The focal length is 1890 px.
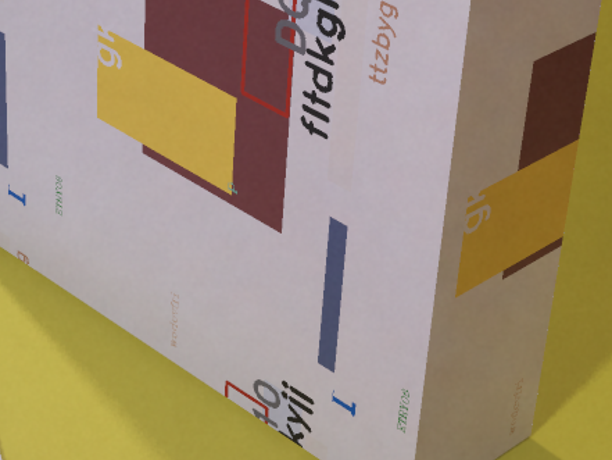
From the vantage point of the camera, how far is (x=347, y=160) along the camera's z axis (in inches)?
17.75

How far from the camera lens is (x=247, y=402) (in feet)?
1.686

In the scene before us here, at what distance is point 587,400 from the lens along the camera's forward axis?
531 mm

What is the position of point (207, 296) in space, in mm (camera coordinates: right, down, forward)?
(-27, 18, 510)

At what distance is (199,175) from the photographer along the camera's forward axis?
49.4cm

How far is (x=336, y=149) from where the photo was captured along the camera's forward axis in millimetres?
452

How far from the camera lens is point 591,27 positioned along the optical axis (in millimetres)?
447

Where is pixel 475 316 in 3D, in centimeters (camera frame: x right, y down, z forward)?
(4.2, 2.1, 46.5)

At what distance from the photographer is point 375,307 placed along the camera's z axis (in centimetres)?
46.3

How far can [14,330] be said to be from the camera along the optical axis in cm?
54.2

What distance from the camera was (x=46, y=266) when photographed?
22.12 inches
